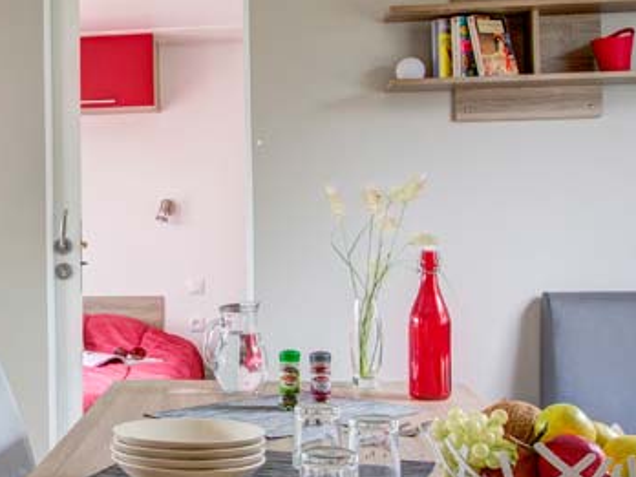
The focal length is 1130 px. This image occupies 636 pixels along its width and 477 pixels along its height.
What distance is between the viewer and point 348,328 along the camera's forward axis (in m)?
3.75

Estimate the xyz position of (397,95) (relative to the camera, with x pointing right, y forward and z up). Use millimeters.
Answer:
(221, 3765, 437)

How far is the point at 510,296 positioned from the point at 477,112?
0.58 meters

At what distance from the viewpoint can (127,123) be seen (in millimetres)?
6144

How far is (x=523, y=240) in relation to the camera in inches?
149

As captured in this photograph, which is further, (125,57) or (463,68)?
(125,57)

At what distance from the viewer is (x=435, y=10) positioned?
3.63 m

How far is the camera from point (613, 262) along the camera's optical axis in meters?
3.80

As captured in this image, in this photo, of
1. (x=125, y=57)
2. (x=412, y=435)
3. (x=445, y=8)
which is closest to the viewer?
(x=412, y=435)

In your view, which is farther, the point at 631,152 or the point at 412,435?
the point at 631,152

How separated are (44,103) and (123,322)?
2.04 m

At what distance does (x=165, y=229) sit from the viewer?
6123mm

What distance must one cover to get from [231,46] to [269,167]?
105 inches

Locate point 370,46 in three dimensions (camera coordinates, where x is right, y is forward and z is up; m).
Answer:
(0.14, 3.76, 0.59)

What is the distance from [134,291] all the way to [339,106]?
2678mm

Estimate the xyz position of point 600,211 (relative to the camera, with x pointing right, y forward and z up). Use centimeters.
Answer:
(82, 380, 7)

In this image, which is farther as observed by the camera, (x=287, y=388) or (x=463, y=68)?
(x=463, y=68)

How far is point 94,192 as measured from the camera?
6.13 metres

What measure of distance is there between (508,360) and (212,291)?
2606mm

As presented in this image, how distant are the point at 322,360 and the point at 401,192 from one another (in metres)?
0.45

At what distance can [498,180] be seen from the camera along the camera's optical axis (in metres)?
3.77

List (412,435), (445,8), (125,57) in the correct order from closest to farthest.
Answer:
1. (412,435)
2. (445,8)
3. (125,57)

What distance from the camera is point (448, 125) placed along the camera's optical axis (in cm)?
377
